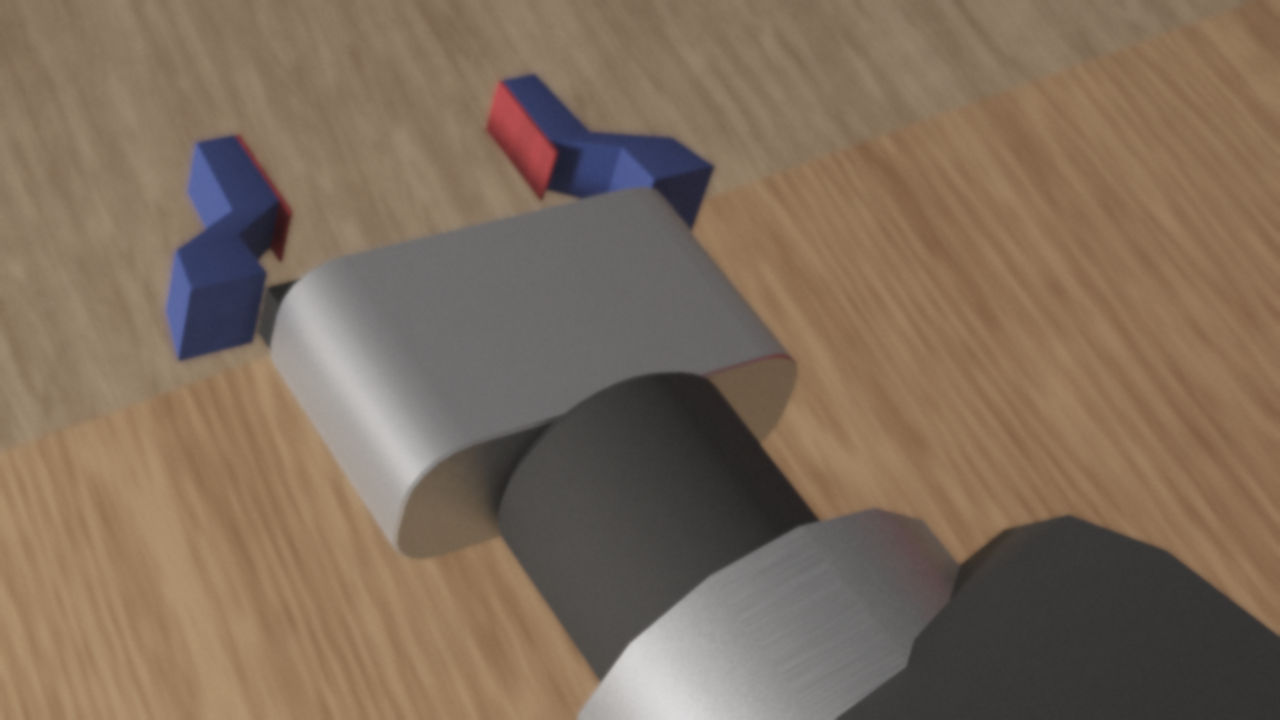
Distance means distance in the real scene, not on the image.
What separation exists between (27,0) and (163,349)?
0.502 meters

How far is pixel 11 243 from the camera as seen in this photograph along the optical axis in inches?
87.95

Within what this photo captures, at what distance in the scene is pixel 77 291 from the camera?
7.180 feet

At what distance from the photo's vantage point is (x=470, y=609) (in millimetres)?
934

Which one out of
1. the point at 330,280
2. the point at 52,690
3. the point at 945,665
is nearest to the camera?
the point at 945,665

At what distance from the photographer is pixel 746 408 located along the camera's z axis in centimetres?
53.0

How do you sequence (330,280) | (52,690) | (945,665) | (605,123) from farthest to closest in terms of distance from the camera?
(605,123), (52,690), (330,280), (945,665)

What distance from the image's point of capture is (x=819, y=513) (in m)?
0.950

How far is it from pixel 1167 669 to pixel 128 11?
2.124 metres

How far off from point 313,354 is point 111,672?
460 millimetres

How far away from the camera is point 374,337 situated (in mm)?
497

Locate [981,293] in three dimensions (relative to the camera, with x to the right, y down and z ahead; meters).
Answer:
(0.137, -0.027, 1.016)

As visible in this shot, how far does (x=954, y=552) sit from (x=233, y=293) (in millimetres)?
475

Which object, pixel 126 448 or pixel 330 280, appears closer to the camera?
pixel 330 280

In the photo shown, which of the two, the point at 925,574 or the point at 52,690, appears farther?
the point at 52,690

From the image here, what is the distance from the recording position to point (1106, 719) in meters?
0.417

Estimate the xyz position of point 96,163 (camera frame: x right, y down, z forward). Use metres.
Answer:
(-0.492, -0.178, 2.293)

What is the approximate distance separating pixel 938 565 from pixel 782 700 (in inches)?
1.86

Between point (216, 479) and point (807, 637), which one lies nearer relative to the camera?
point (807, 637)

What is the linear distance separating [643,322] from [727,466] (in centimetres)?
4.8

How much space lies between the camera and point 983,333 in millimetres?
1002

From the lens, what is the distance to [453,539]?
504 mm

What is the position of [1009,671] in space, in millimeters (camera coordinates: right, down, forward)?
(62, 52, 425)
